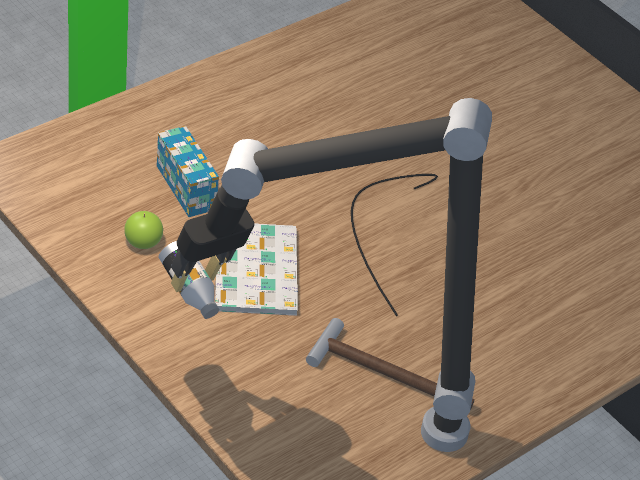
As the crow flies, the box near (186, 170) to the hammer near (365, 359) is 0.54 m.
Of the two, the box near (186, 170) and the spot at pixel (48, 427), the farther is the spot at pixel (48, 427).
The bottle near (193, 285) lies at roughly 2.82 m from the camera.
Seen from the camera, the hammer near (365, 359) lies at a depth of 3.07 m.
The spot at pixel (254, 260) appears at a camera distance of 3.23 m.
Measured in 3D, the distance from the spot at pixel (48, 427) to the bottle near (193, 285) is 1.40 m.
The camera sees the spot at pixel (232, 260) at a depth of 3.23 m.
